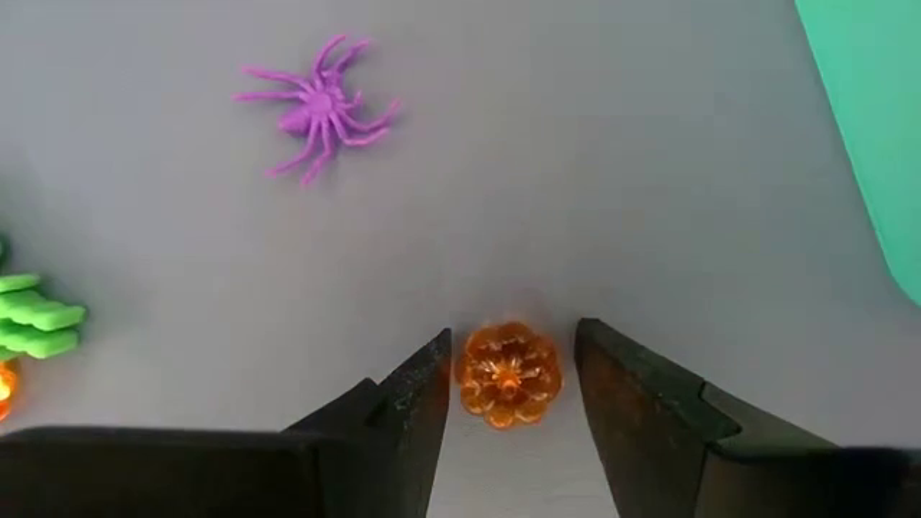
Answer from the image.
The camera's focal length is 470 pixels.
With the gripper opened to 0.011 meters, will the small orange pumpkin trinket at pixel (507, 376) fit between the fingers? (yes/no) No.
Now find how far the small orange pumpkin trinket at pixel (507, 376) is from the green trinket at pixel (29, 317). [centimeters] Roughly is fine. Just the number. 10
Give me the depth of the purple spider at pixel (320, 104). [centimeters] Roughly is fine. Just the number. 10
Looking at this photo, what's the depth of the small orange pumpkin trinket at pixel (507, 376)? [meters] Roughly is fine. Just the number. 0.10
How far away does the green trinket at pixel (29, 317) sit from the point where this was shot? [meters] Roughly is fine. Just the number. 0.10
